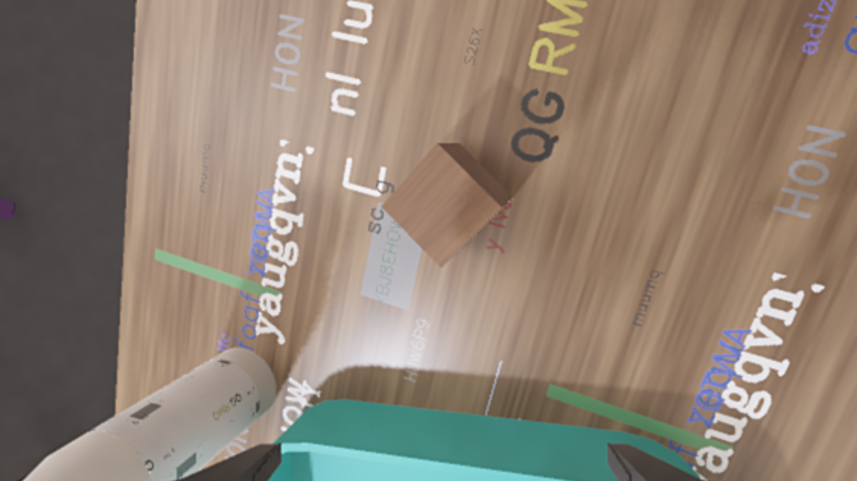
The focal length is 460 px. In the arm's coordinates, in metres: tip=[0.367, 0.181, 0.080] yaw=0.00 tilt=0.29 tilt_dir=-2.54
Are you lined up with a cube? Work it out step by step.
Cube: pixel (446, 201)
Spot straight below the gripper: (496, 328)
Error right in the picture ≈ -0.014 m
Error up in the picture ≈ 0.066 m
Picture right, in the arm's axes = (cos(yaw), sin(yaw)) = (cos(0.00), sin(0.00)) = (1.000, 0.000)
Picture up, in the arm's axes = (-sin(yaw), cos(yaw)) = (0.000, 1.000)
Move = error right · picture right + error up · picture up = -0.014 · (1.000, 0.000) + 0.066 · (0.000, 1.000) = (-0.014, 0.066) m
Goal = tip + move = (0.367, 0.181) + (-0.014, 0.066) = (0.353, 0.247) m
Length of the move = √((-0.014)² + 0.066²) = 0.067 m
Lined up (within 0.02 m)? 0.067 ≥ 0.02, so no
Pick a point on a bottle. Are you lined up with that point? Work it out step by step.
Bottle: pixel (125, 458)
Spot straight below the gripper: (496, 328)
Error right in the picture ≈ -0.133 m
Error up in the picture ≈ -0.032 m
Picture right, in the arm's axes = (cos(yaw), sin(yaw)) = (cos(0.00), sin(0.00)) = (1.000, 0.000)
Picture up, in the arm's axes = (-sin(yaw), cos(yaw)) = (0.000, 1.000)
Move = error right · picture right + error up · picture up = -0.133 · (1.000, 0.000) + (-0.032) · (0.000, 1.000) = (-0.133, -0.032) m
Goal = tip + move = (0.367, 0.181) + (-0.133, -0.032) = (0.234, 0.149) m
Length of the move = √((-0.133)² + (-0.032)²) = 0.137 m
Lined up (within 0.02 m)? 0.137 ≥ 0.02, so no
